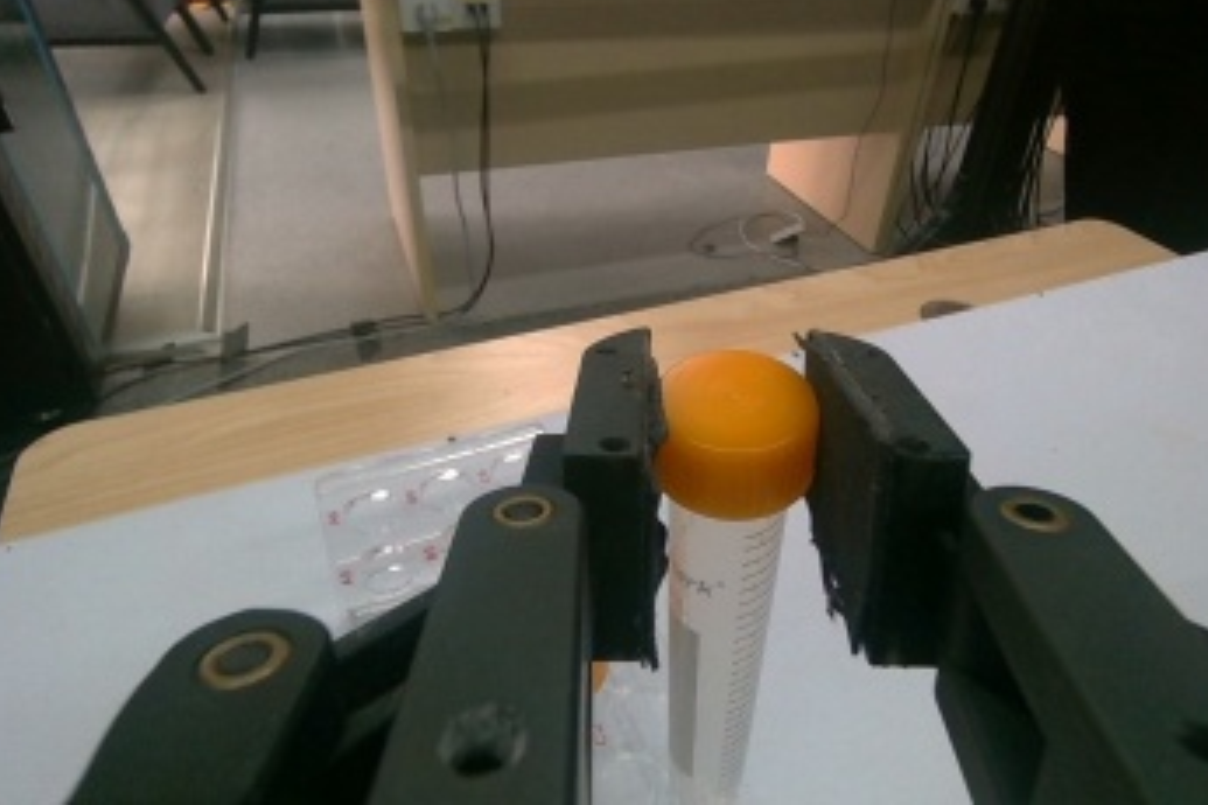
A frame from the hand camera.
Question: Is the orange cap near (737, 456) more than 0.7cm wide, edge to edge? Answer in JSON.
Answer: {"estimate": true}

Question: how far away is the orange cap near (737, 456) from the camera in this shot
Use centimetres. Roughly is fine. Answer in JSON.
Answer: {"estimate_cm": 9}

